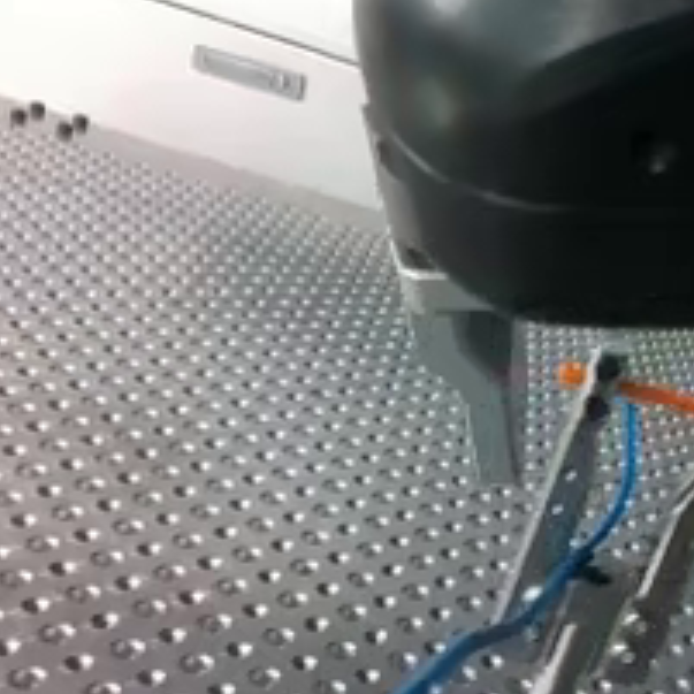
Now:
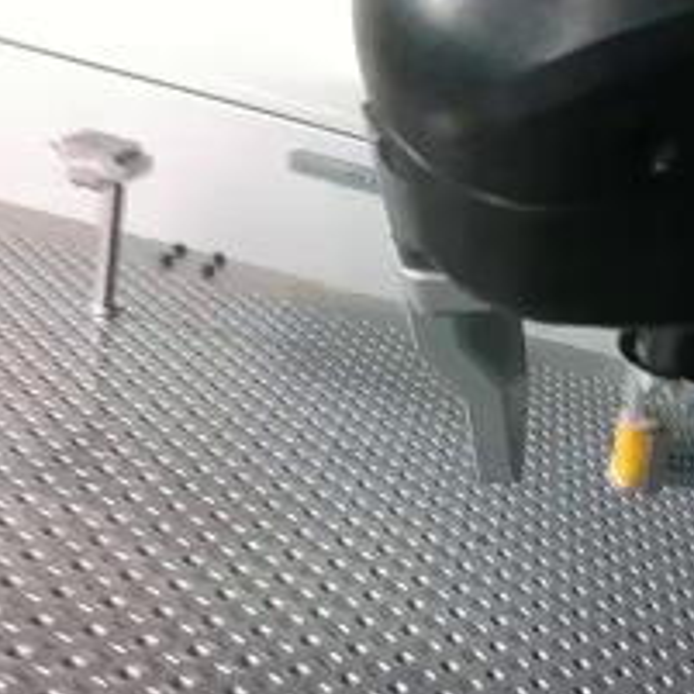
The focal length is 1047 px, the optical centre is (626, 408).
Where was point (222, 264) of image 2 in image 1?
[85, 125]
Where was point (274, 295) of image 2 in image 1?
[137, 158]
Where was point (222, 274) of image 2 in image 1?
[84, 136]
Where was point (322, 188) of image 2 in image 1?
[230, 88]
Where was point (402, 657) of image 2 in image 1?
[189, 490]
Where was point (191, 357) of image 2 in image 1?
[20, 200]
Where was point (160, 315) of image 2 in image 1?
out of view
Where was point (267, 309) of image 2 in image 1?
[125, 169]
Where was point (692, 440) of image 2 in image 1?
hidden
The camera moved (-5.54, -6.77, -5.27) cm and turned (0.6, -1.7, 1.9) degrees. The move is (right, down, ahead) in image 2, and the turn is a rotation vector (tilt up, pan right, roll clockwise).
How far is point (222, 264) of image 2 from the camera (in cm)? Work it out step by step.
Match in image 1: (85, 125)
Lens distortion: small
Without the rotation = (85, 125) rotated by (-0.6, 1.7, -1.9) degrees = (116, 158)
Parallax in x = 116 − 222 = -106 px
Pixels from centre = 116 − 626 = -510 px
Depth = (focal length × move right − pixels from centre × move ahead) / parallax = (1047 × (-5.54) − (-510) × (-5.27)) / (-106) = (-5800.38 − 2687.7) / (-106) = -8488.08 / (-106) = 80.1 cm
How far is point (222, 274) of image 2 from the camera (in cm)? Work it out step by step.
Match in image 1: (84, 136)
Lens distortion: small
Without the rotation = (84, 136) rotated by (-0.6, 1.7, -1.9) degrees = (116, 169)
Parallax in x = 116 − 222 = -106 px
Pixels from centre = 116 − 626 = -510 px
Depth = (focal length × move right − pixels from centre × move ahead) / parallax = (1047 × (-5.54) − (-510) × (-5.27)) / (-106) = (-5800.38 − 2687.7) / (-106) = -8488.08 / (-106) = 80.1 cm
